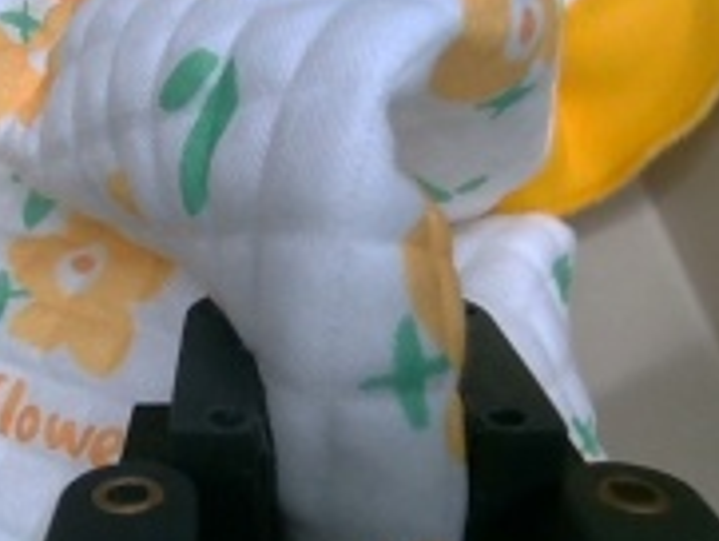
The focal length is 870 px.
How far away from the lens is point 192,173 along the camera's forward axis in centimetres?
8.3

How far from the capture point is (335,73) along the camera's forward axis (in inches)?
3.00

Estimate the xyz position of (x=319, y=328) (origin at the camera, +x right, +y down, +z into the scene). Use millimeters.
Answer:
(-4, 5, 76)

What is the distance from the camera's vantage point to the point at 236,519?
0.077 m

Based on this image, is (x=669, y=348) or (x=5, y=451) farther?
(x=669, y=348)

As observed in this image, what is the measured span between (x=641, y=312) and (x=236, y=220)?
0.426 feet

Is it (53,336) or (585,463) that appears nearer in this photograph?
(585,463)

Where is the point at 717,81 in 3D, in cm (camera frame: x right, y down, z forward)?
(5.7, -3.0, 14.9)

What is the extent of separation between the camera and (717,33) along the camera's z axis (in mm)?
149

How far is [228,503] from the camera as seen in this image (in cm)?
7.7

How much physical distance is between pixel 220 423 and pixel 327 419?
10 mm

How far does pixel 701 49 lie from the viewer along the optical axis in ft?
0.494

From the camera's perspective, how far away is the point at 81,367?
11.9cm

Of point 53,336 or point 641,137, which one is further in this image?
point 641,137

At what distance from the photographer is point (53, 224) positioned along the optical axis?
0.430 feet

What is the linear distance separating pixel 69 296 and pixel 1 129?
26 millimetres

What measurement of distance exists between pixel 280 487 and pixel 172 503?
0.048 ft

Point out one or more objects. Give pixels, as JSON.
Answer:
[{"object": "flowered cloth", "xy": [295, 113]}]
